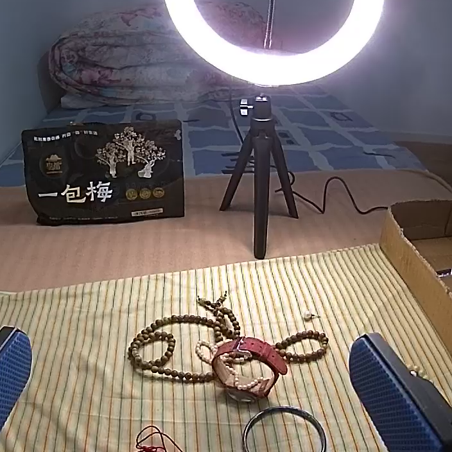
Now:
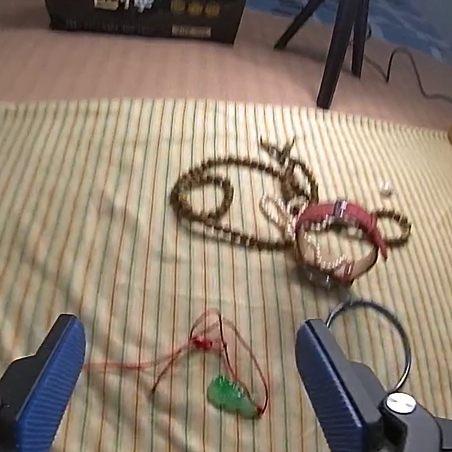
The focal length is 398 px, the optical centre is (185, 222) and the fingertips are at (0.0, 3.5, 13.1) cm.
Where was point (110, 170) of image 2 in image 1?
[85, 338]
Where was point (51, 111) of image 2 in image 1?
[41, 296]
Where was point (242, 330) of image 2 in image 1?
[178, 439]
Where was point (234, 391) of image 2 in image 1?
out of view
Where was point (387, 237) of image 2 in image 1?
[305, 354]
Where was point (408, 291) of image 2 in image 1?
[324, 393]
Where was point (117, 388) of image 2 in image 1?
out of view
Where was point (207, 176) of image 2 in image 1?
[155, 334]
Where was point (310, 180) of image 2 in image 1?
[234, 323]
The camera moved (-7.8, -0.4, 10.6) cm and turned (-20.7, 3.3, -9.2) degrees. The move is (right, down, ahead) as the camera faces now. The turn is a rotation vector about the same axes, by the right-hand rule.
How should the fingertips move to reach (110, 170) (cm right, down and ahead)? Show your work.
In image 1: (85, 338)
Lens distortion: too large to triangulate
Depth by eye ≈ 29.9 cm
Right of the camera ≈ -5.8 cm
Down from the camera ≈ -4.0 cm
Offset = (right, down, depth) − fingertips = (-5.8, -4.0, 29.9) − (0.0, 3.5, 13.1) = (-5.8, -7.5, 16.8) cm
Would closing now pinch that exact spot? no
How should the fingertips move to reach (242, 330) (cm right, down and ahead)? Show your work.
In image 1: (178, 439)
Lens distortion: too large to triangulate
Depth by eye ≈ 23.1 cm
Right of the camera ≈ 3.4 cm
Down from the camera ≈ 6.5 cm
Offset = (right, down, depth) − fingertips = (3.4, 6.5, 23.1) − (0.0, 3.5, 13.1) = (3.4, 3.0, 10.0) cm
Would closing now pinch that exact spot? no
